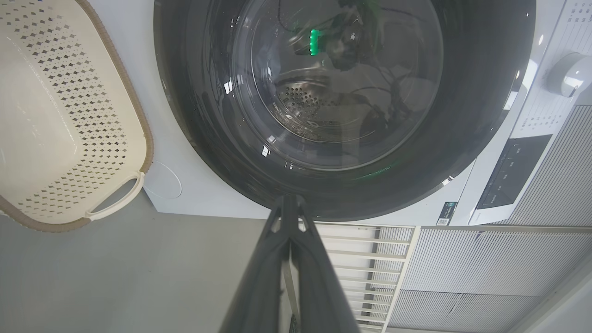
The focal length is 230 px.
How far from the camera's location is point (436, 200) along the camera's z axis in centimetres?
41.2

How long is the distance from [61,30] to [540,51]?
64.1 centimetres

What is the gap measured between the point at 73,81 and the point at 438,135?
0.569m

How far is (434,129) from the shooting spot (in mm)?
320

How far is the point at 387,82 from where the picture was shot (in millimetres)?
324

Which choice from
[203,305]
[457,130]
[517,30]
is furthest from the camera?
[203,305]

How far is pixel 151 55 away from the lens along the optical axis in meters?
0.335

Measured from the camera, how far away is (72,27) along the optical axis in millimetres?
294

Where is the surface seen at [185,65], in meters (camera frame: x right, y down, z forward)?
(-0.151, -0.127, 0.303)

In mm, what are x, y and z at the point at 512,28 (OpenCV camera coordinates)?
(230, -141, 230)

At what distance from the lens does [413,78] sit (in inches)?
12.16

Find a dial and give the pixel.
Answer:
(569, 74)

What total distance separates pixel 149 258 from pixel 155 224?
0.081m

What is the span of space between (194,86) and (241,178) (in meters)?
0.160

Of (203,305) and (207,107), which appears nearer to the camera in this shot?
(207,107)

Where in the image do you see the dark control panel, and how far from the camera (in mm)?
(513, 171), 370 mm

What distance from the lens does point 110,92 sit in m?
0.354

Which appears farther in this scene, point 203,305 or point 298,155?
point 203,305

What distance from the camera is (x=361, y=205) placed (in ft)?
1.277
